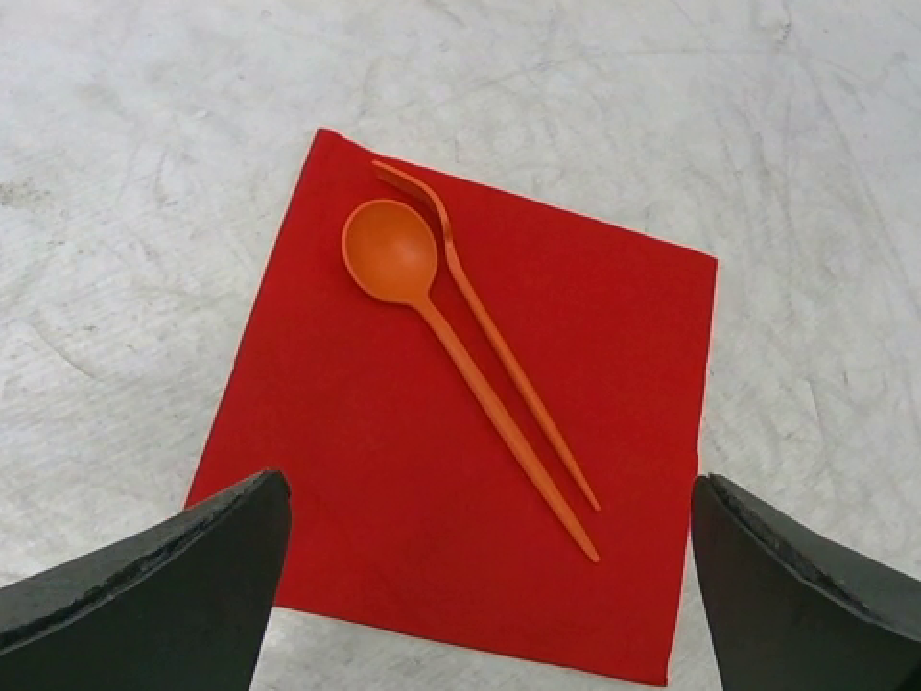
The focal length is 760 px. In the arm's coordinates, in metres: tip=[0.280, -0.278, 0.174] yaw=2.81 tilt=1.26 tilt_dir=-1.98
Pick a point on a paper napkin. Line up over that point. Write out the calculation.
Paper napkin: pixel (352, 480)
Where the gripper would land: (410, 585)
Gap right in the image: about -0.025 m
Gap up in the image: about 0.039 m
Image right, in the arm's axes = (cos(yaw), sin(yaw)) = (cos(2.81), sin(2.81)) = (-0.946, 0.326)
Image up, in the arm's axes = (-sin(yaw), cos(yaw)) = (-0.326, -0.946)
Move = gap right * image right + gap up * image up = -0.025 * (-0.946, 0.326) + 0.039 * (-0.326, -0.946) = (0.011, -0.045) m
Goal = tip + move = (0.280, -0.278) + (0.011, -0.045) = (0.291, -0.323) m
Distance to move = sqrt(0.011^2 + (-0.045)^2) = 0.046 m
Lined up before moving (within 0.02 m)? 0.046 >= 0.02, so no
